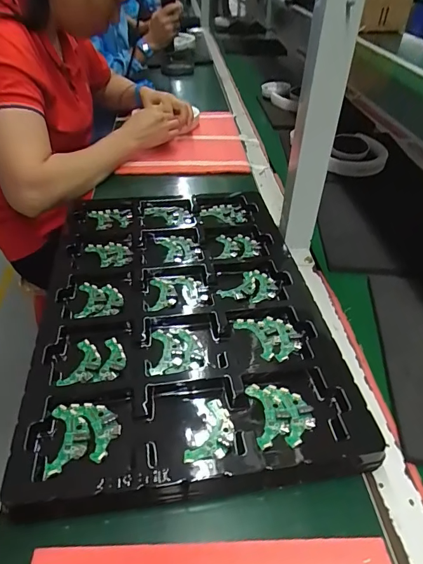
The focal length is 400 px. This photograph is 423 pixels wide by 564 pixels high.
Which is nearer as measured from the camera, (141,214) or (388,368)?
(388,368)

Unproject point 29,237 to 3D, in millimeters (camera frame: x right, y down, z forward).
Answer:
(-398, -97, 882)

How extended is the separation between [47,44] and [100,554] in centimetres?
76.1

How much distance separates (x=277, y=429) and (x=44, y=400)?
0.685 feet

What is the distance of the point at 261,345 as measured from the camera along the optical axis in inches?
16.89

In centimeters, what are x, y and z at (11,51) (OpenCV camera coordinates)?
(-31.6, -36.5, 63.8)

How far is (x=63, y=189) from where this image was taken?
2.167ft

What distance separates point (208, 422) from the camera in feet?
1.174

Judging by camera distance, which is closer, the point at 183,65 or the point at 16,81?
the point at 16,81

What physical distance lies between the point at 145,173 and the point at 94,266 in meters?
0.312

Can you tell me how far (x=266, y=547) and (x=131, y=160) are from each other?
67.5cm

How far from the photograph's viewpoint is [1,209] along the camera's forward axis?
843 mm

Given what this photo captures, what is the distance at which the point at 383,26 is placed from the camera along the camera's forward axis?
205.6 cm

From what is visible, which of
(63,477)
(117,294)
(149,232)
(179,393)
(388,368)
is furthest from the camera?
(149,232)

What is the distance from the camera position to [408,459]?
35.2cm

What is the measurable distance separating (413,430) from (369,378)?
6.4 cm

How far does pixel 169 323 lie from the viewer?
0.447 metres

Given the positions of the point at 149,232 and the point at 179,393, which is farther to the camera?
the point at 149,232

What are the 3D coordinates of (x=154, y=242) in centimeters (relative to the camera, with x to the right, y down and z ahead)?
(-8.0, -5.5, 56.9)

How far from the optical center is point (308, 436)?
349 mm

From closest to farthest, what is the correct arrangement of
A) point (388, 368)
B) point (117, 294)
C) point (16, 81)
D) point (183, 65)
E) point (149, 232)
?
point (388, 368) → point (117, 294) → point (149, 232) → point (16, 81) → point (183, 65)

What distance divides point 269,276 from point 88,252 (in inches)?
9.78

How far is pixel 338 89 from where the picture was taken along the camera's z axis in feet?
1.488
